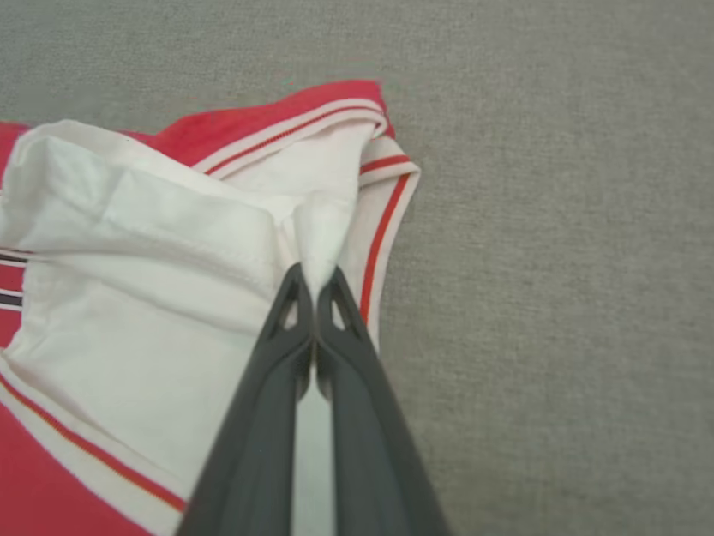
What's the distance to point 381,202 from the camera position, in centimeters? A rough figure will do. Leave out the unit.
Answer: 17
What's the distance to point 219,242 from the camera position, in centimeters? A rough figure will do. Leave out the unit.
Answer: 13
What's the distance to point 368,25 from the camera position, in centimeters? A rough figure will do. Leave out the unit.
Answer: 21
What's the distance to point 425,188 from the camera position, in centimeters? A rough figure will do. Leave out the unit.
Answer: 17
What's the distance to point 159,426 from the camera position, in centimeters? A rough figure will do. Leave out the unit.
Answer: 14
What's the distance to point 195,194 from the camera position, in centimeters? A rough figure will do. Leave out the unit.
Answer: 13
